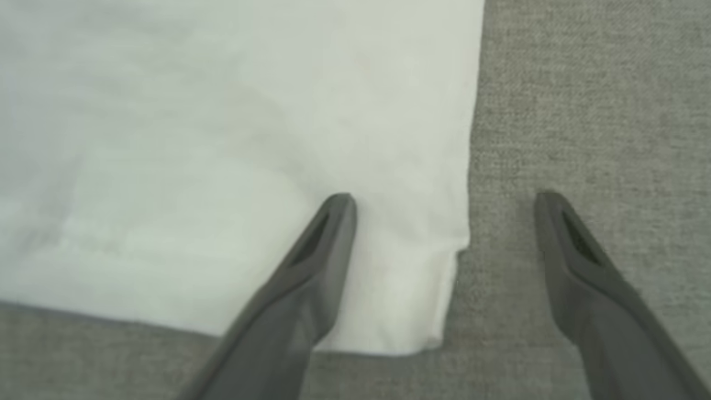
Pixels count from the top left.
how far away is point x=411, y=336 from the camera in this shot

0.092 m.

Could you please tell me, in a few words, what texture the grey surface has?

A fine woven, fabric-like texture

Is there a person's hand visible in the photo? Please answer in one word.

No

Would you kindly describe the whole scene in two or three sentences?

A piece of white cloth lies on a grey, woven-looking surface, filling much of the left and centre of the view. Two dark grey gripper fingers reach in from the bottom, one over the cloth and the other over the bare surface to its right.

Depth to the white panel at x=162, y=116, please.

0.108 m.

